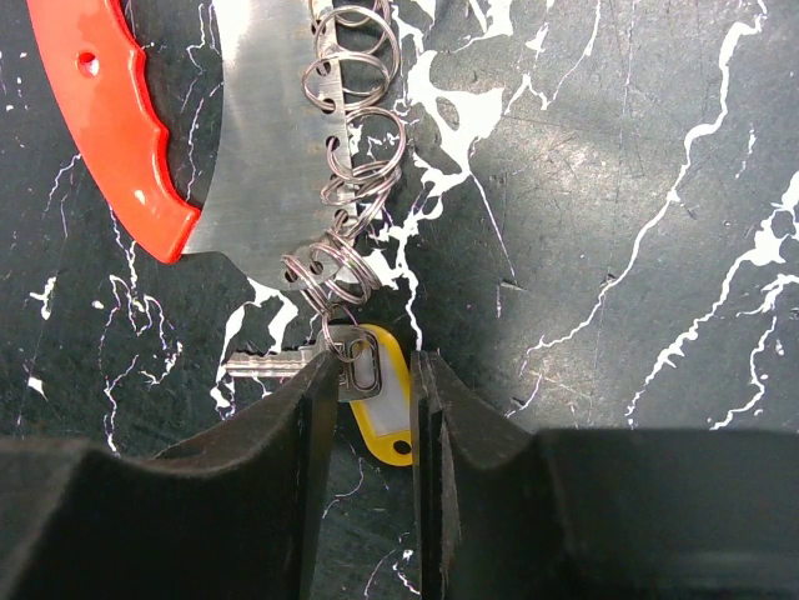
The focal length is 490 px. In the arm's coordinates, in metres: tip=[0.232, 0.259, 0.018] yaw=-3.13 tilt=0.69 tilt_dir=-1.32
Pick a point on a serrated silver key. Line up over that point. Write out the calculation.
Serrated silver key: pixel (358, 381)
Where the gripper would land: (375, 358)
Gap right in the image: about -0.005 m
Gap up in the image: about -0.008 m
Image right, in the arm's axes = (cos(yaw), sin(yaw)) = (cos(-3.13), sin(-3.13)) = (-1.000, -0.012)
Image up, in the arm's axes = (-sin(yaw), cos(yaw)) = (0.012, -1.000)
Move = gap right * image right + gap up * image up = -0.005 * (-1.000, -0.012) + (-0.008) * (0.012, -1.000) = (0.005, 0.008) m
Target = tip + move = (0.232, 0.259) + (0.005, 0.008) = (0.237, 0.267) m
Distance to move = sqrt(0.005^2 + 0.008^2) = 0.009 m
Lined up before moving (within 0.02 m)? 0.009 < 0.02, so yes
